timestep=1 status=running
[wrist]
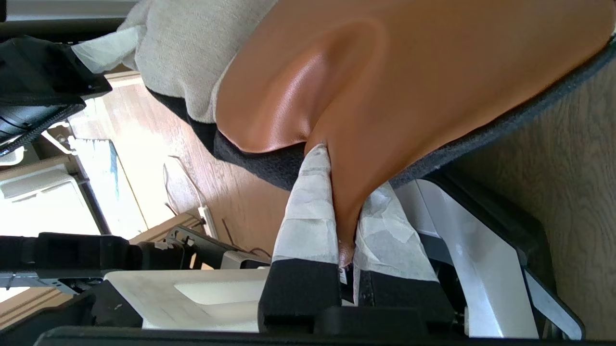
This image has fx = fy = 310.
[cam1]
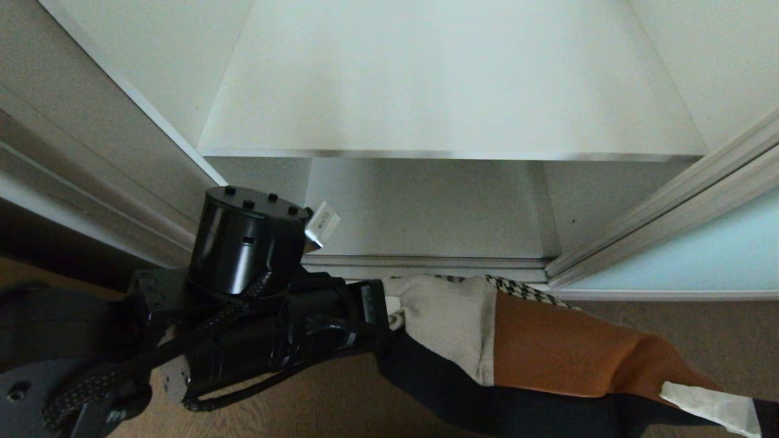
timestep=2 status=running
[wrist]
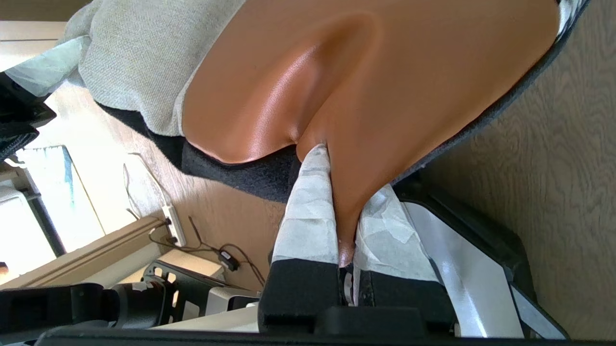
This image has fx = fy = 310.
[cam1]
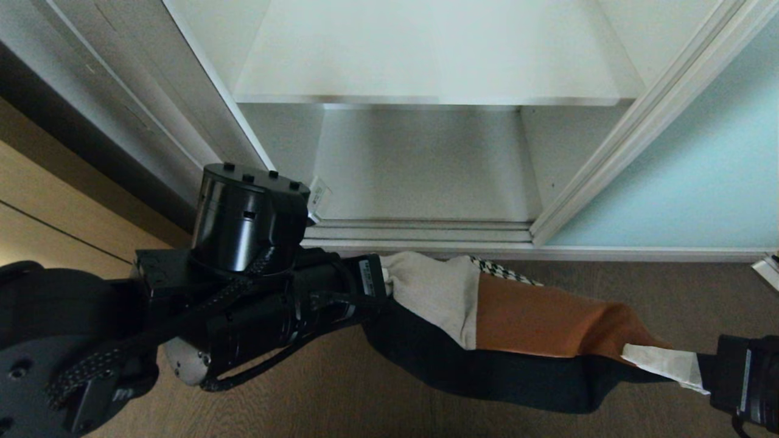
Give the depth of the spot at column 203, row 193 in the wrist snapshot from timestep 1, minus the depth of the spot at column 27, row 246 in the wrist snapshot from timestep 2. -3.5 ft
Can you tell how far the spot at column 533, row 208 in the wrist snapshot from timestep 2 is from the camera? 1.9 ft
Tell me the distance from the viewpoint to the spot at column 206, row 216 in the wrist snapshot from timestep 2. 4.1 ft
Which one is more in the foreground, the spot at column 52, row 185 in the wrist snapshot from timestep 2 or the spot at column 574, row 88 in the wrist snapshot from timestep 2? The spot at column 574, row 88 in the wrist snapshot from timestep 2
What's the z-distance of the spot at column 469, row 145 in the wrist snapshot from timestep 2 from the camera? 2.0 ft
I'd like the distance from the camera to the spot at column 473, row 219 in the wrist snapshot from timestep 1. 1.4 ft
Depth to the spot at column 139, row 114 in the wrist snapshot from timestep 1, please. 5.4 ft
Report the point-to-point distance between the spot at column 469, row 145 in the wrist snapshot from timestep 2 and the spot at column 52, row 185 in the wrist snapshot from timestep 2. 9.0 ft
